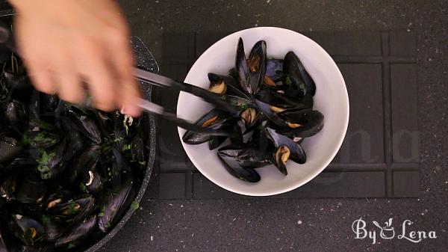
What is the distance between the white ceramic bowl at x=323, y=103 and point x=377, y=83, measured point to point? 104 millimetres or so.
Is the black mussel shell at x=282, y=99 in excess of 1000 millimetres from the lens? no
how far the pile of mussels at x=261, y=113 from the open mussel shell at x=115, y=204 ~199 millimetres
